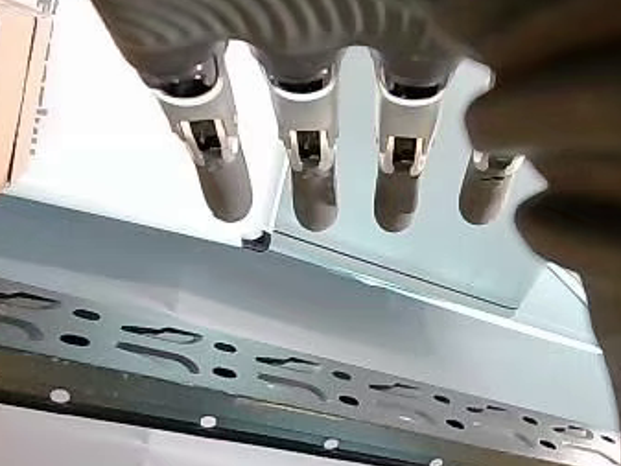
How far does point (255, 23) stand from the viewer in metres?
0.088

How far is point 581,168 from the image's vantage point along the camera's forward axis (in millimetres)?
58

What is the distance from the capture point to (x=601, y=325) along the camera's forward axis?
60 mm

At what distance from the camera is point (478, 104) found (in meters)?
0.068

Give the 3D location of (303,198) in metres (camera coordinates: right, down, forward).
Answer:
(-0.002, -0.012, 0.205)

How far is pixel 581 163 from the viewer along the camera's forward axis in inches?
2.26

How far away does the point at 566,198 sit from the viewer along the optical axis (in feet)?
0.198

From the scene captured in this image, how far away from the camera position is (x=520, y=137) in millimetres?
62

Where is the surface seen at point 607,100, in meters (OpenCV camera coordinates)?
(0.028, -0.012, 0.052)

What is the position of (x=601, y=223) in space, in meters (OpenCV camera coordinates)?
(0.030, -0.001, 0.055)

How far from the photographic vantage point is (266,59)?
128mm

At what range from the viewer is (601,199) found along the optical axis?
56mm
